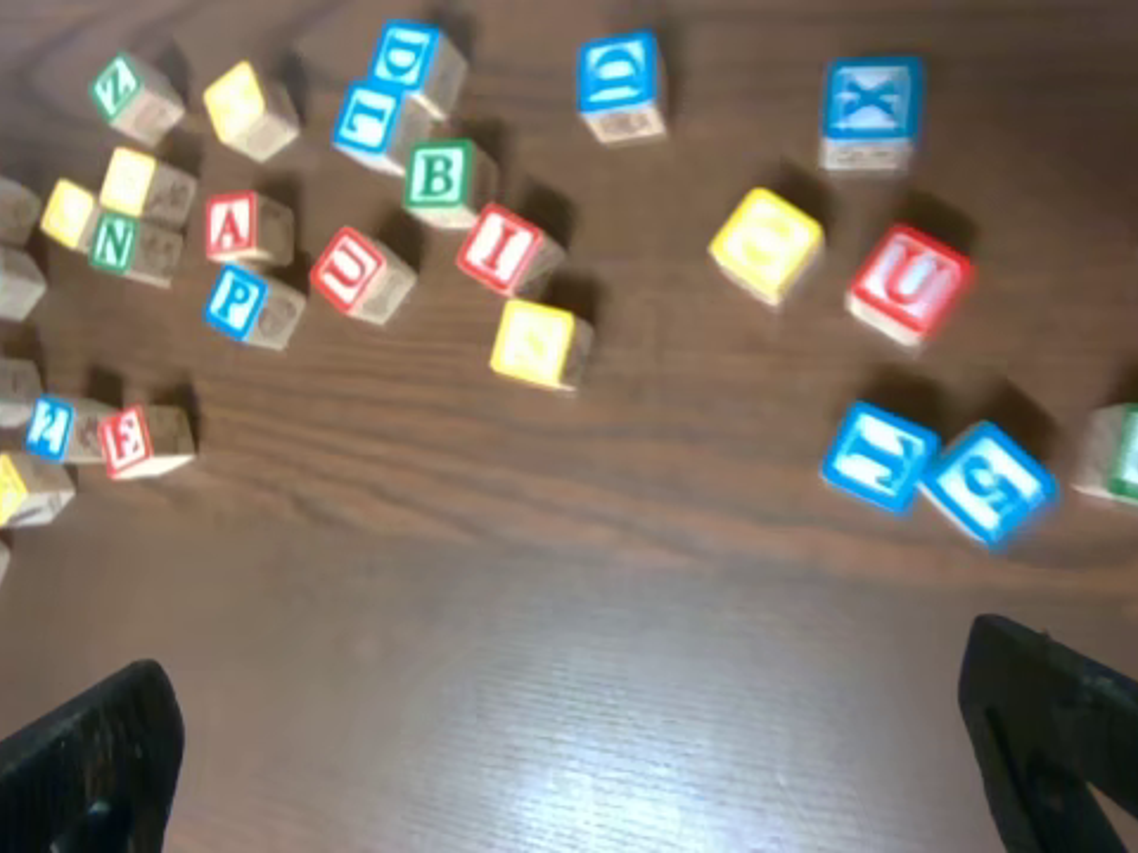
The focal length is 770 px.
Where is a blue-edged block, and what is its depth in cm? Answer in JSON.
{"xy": [987, 484], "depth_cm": 25.4}
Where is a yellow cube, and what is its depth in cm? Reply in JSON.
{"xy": [766, 247], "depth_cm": 28.3}
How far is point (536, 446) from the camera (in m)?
0.342
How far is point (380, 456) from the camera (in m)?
0.369
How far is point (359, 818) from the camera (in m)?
0.362
